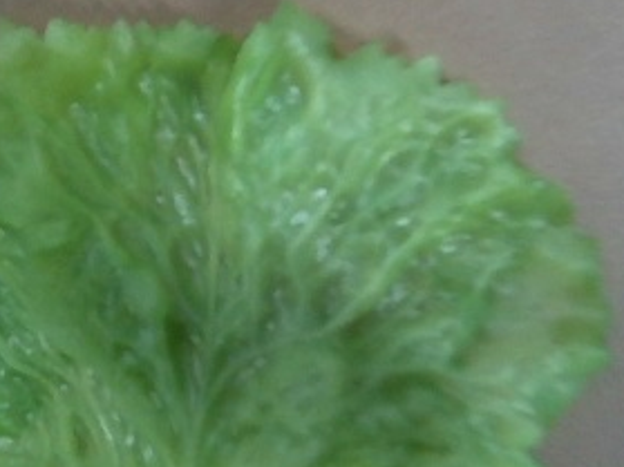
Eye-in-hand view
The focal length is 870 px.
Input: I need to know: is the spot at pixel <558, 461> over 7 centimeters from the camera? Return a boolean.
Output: true
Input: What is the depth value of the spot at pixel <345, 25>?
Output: 14 centimeters
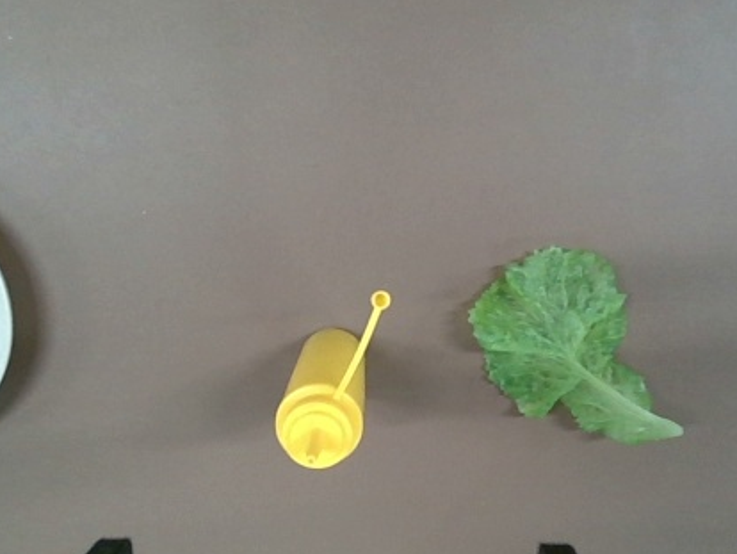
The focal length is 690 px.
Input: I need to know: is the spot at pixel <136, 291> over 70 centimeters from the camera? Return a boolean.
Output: false
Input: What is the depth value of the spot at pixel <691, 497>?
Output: 53 centimeters
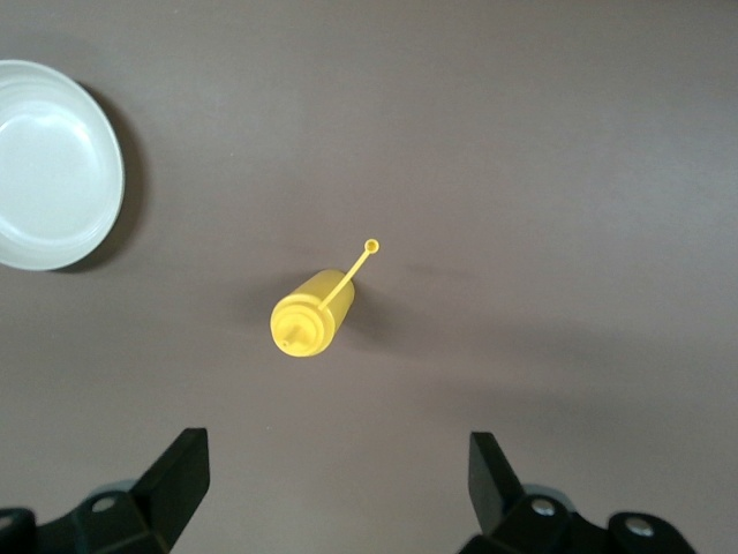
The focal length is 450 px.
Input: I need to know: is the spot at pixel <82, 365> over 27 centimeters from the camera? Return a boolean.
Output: true
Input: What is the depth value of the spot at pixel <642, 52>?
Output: 41 centimeters
